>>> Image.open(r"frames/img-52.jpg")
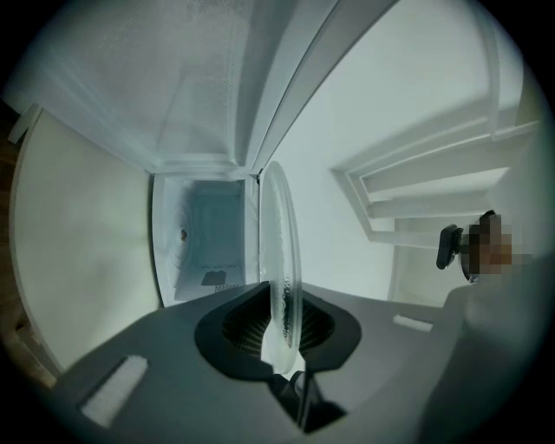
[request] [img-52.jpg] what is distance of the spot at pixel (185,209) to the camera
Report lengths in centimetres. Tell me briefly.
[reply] 37.4cm, roughly.
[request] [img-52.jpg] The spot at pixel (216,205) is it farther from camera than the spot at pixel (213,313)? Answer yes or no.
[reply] yes
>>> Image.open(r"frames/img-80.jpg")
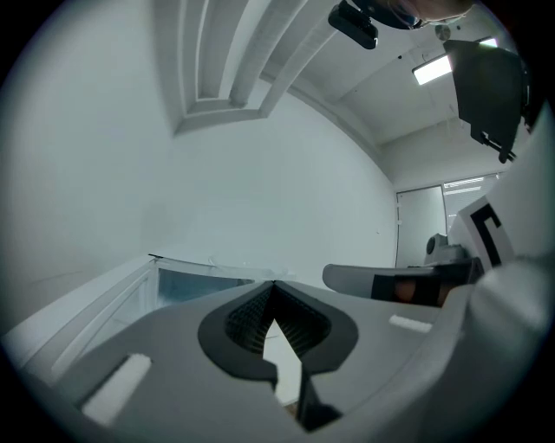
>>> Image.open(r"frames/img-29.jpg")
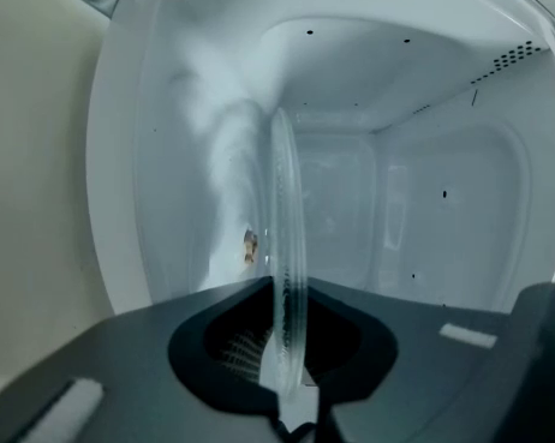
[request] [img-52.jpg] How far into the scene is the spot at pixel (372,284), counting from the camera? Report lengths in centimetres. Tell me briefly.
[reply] It's roughly 102.1cm from the lens.
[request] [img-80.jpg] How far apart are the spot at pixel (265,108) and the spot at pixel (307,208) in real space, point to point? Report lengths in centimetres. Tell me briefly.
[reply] I'd say 82.5cm.
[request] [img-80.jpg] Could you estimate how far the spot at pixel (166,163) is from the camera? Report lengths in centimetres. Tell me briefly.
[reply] That's 57.1cm.
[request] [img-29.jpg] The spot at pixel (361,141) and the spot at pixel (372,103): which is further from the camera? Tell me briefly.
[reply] The spot at pixel (361,141), by depth.
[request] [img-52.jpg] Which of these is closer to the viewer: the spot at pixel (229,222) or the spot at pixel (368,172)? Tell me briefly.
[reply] The closer one is the spot at pixel (229,222).
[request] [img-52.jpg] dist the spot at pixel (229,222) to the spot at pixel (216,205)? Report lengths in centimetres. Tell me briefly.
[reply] Around 8.4cm, point to point.
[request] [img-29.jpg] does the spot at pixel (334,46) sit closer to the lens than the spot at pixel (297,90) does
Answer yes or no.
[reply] yes
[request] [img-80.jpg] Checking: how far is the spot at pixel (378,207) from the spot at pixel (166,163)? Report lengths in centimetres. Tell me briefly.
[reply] About 233.5cm, straight-line.
